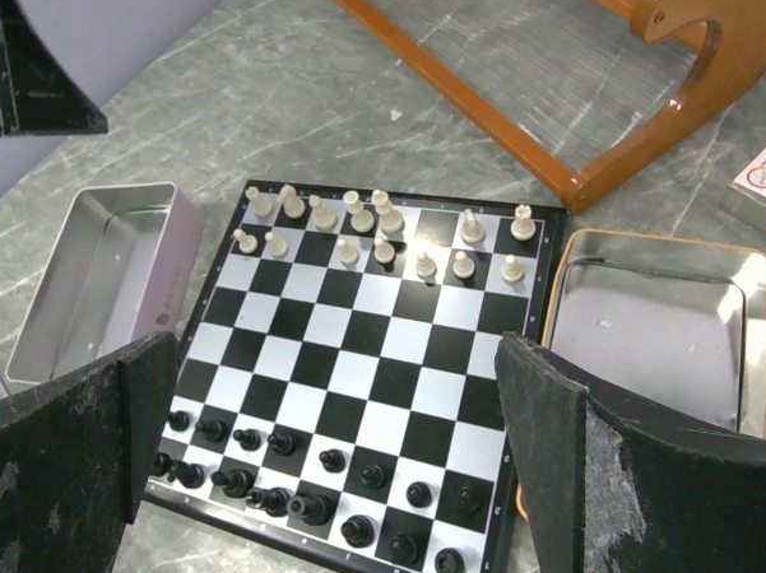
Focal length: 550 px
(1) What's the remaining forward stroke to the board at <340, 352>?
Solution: 14.2 cm.
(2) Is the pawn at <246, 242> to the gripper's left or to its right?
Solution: Left.
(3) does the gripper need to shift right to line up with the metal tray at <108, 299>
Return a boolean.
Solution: False
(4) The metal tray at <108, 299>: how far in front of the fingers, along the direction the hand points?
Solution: 23.7 cm.
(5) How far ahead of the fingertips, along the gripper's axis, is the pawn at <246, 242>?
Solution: 24.8 cm.
